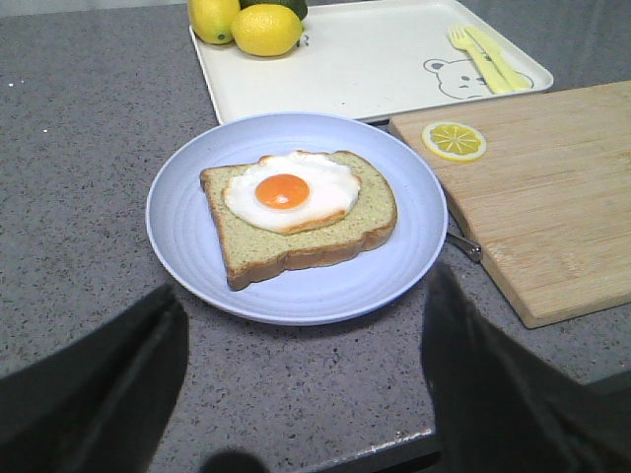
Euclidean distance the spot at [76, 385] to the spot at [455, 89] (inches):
21
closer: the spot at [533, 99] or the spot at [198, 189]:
spot at [198, 189]
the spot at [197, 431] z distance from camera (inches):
11
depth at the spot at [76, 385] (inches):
3
